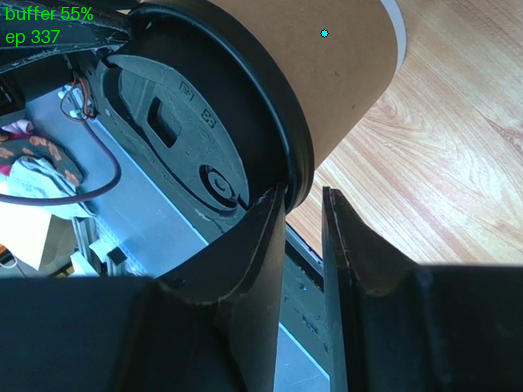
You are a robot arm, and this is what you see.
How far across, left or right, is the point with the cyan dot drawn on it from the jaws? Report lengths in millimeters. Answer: right 8 millimeters
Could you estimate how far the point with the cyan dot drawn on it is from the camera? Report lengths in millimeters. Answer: 153 millimeters
